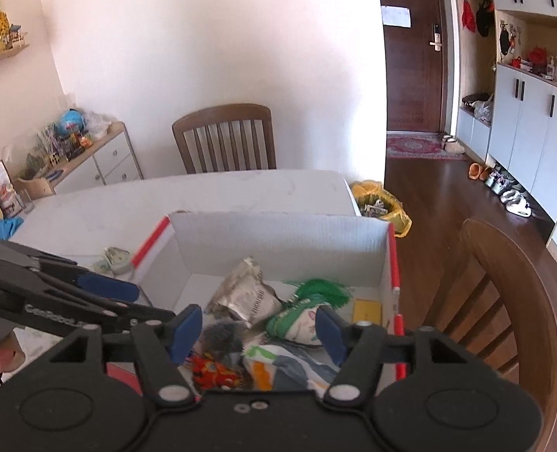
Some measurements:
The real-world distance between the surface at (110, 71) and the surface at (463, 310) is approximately 1632 millimeters.
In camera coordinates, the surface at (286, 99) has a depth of 1188 millimeters.
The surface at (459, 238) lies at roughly 449 millimeters from the camera.
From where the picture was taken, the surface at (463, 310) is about 450 millimeters away.
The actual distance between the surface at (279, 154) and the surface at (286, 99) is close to 274 millimeters.
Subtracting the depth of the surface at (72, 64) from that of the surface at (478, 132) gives 964 millimeters.
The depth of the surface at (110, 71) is 1098 millimeters.
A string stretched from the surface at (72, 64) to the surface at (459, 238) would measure 1759 millimeters.
